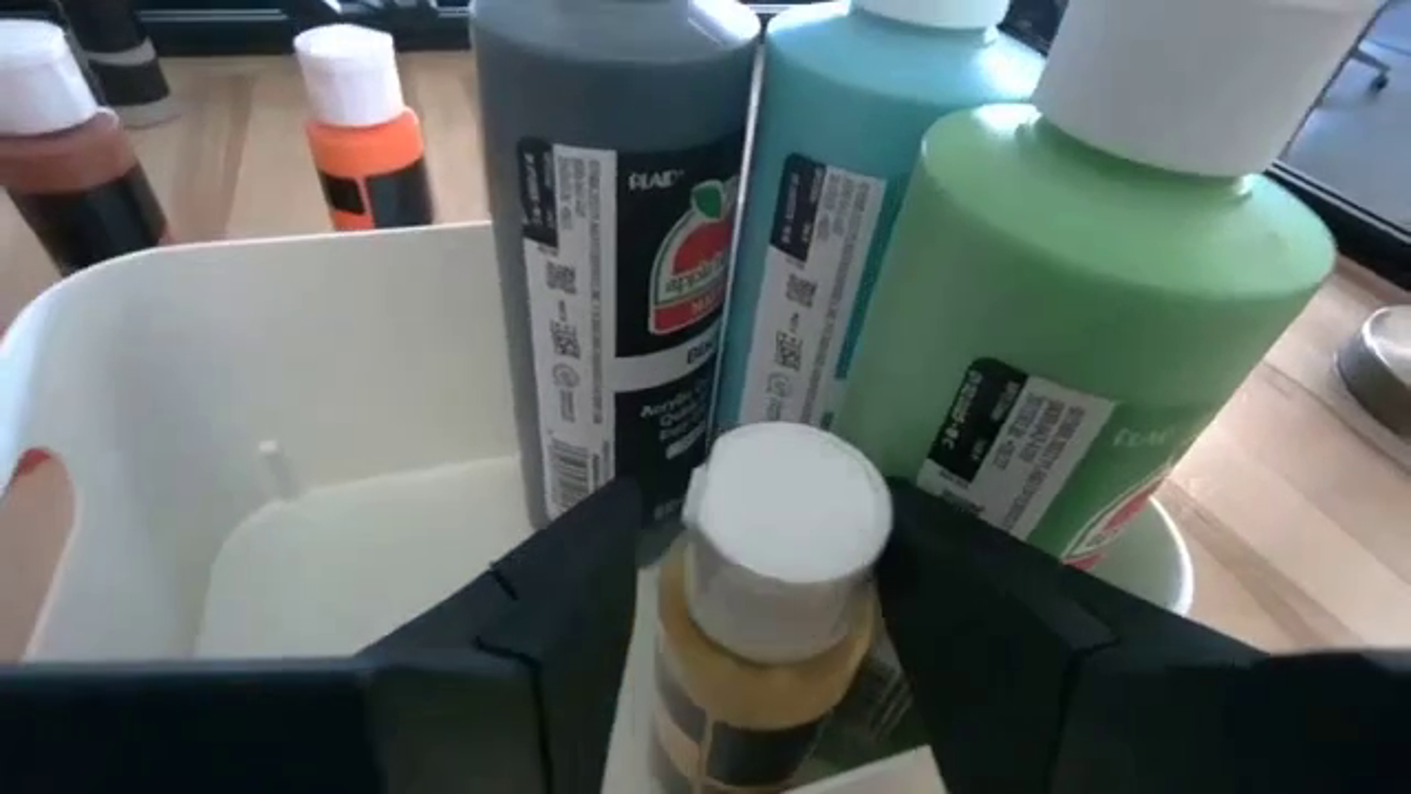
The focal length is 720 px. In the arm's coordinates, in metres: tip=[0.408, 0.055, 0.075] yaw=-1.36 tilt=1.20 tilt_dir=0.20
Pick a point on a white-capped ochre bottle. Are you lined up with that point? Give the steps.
White-capped ochre bottle: at (783, 578)
Where the gripper would land, going straight down: (772, 512)
Error right in the picture ≈ -0.001 m
Error up in the picture ≈ -0.020 m
Picture right, in the arm's axes = (cos(yaw), sin(yaw)) = (cos(-1.36), sin(-1.36)) = (0.209, -0.978)
Picture up, in the arm's axes = (-sin(yaw), cos(yaw)) = (0.978, 0.209)
Move = error right * picture right + error up * picture up = -0.001 * (0.209, -0.978) + (-0.020) * (0.978, 0.209) = (-0.020, -0.003) m
Goal = tip + move = (0.408, 0.055) + (-0.020, -0.003) = (0.388, 0.052) m
Length of the move = sqrt((-0.020)^2 + (-0.003)^2) = 0.02022 m
Lined up (within 0.02 m)? 0.02022 >= 0.02, so no
